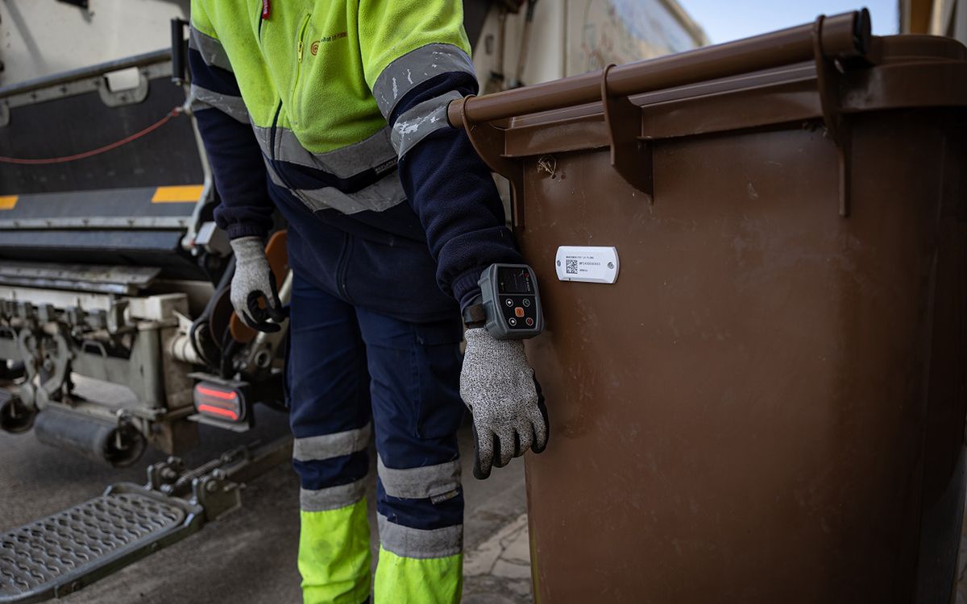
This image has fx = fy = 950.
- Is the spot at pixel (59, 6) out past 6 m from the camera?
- no
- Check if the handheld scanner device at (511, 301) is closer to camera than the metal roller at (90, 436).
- yes
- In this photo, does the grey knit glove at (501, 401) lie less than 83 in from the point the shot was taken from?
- yes
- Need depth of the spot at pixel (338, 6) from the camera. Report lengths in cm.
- Maybe 137.9 cm.
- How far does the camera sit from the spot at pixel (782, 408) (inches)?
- The depth is 44.9 in.
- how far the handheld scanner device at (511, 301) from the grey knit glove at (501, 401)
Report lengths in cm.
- Close to 13.6 cm.
